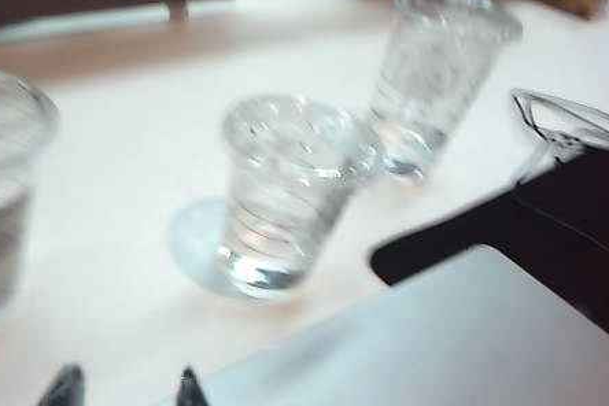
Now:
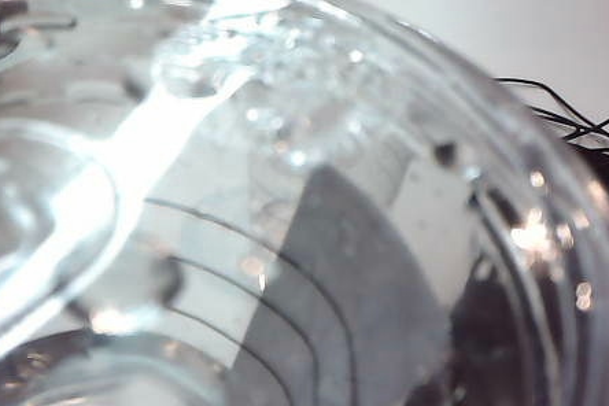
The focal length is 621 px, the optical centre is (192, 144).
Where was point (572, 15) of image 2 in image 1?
out of view
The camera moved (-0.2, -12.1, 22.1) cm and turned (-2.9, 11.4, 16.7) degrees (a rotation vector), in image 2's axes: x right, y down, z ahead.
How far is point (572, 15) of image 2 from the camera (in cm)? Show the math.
Match in image 1: out of view, so can't triangulate
Depth by eye ≈ 68.4 cm
